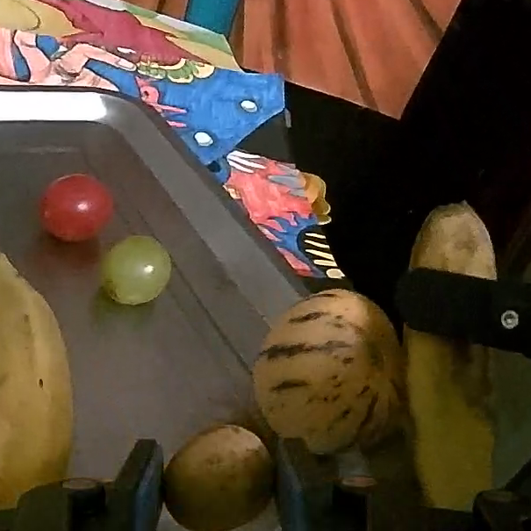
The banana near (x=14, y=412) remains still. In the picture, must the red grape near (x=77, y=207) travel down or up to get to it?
down
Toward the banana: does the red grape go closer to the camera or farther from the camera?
closer
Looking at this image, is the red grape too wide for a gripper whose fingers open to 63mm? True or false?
false
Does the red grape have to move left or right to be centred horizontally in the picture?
right
